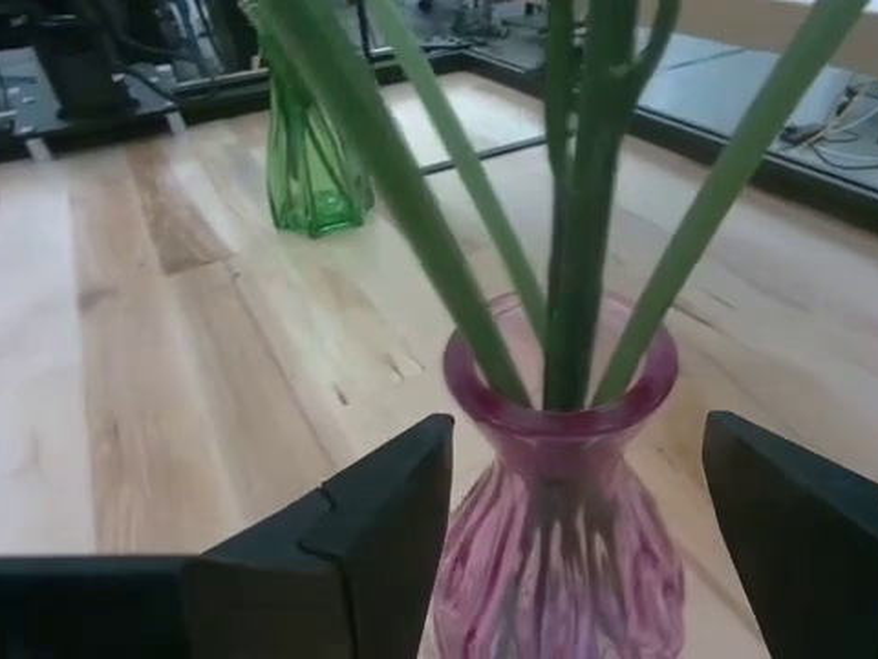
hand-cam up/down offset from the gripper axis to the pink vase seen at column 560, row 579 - 2.7 centimeters down
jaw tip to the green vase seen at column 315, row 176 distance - 30.8 centimeters
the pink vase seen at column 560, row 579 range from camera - 11.1 centimeters
